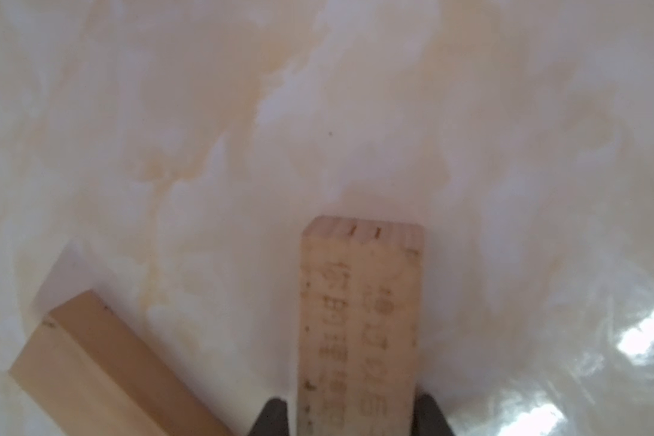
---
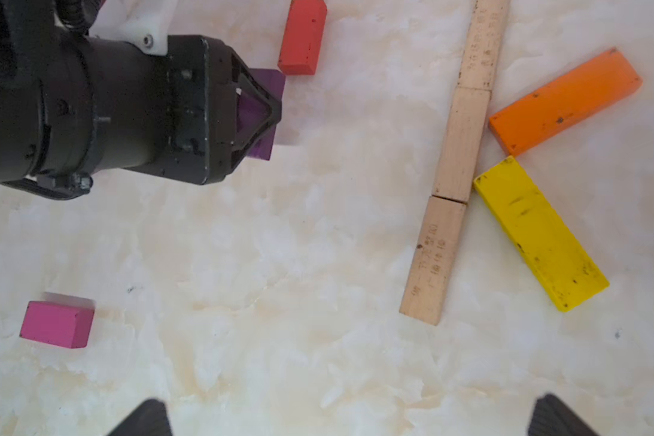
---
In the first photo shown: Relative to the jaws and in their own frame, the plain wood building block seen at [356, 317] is 2 millimetres to the right, 32 millimetres up and 2 millimetres back.
